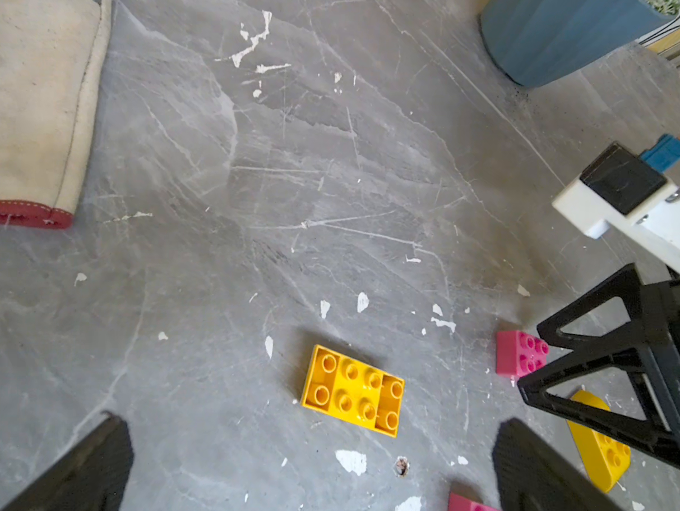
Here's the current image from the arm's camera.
Input: Pick false or true: the yellow brick @ (x=350, y=389) is to the right of the pink brick @ (x=522, y=350).
A: false
B: true
Output: A
Input: Going to the pink brick @ (x=522, y=350) and then back again, does the gripper move leftward first, in the camera's view?
A: yes
B: no
Output: B
